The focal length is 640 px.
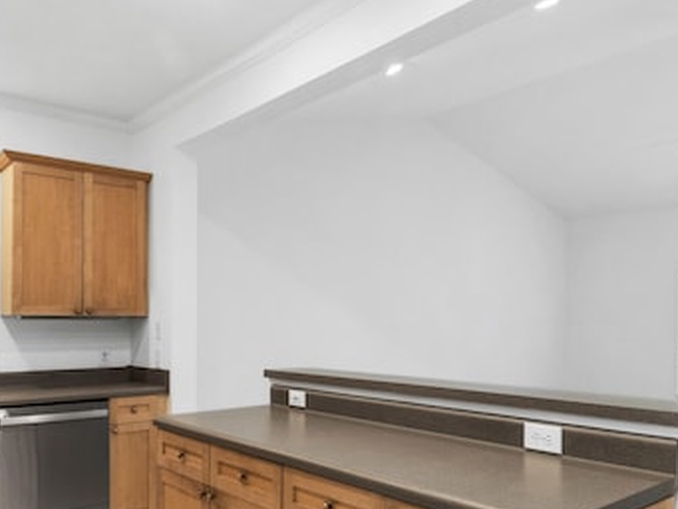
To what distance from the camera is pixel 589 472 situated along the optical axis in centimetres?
169

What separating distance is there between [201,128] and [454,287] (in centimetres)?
330

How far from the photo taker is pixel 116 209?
161 inches

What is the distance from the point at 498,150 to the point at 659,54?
2.00m

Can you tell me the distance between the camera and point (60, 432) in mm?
3398

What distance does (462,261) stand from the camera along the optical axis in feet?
21.0

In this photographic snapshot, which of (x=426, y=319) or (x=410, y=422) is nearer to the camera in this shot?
(x=410, y=422)

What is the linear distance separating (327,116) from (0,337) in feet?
9.50

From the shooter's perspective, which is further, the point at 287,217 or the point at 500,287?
the point at 500,287

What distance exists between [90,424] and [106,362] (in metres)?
0.80

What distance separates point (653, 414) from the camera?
1.67 metres

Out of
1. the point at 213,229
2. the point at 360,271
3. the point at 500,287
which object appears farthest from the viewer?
the point at 500,287

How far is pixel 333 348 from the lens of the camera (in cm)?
512

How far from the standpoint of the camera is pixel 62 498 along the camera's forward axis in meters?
3.39

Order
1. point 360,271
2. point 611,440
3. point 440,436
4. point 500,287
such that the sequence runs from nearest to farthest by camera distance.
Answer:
point 611,440, point 440,436, point 360,271, point 500,287

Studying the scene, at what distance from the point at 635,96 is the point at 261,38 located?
3547 millimetres

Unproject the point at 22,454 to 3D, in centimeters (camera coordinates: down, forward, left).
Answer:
(106, 328, 168)

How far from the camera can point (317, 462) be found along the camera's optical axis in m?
1.83

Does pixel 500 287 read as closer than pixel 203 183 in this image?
No

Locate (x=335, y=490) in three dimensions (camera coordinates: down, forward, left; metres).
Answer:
(0.68, 1.76, 0.01)

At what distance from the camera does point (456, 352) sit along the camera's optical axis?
6213mm

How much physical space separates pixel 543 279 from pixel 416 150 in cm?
268

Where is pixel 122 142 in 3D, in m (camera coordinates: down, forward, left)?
(-0.77, 4.56, 1.52)
